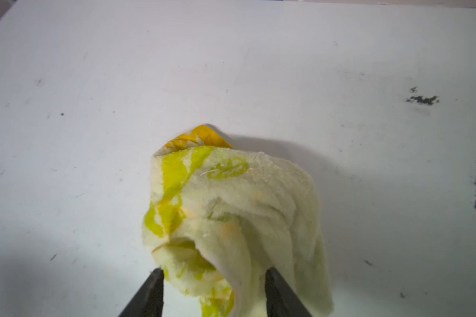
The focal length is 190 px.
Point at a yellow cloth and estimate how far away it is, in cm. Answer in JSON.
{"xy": [238, 200], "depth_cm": 13.5}
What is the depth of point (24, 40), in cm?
38.2
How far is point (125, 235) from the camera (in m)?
0.210
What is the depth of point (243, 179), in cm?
13.8
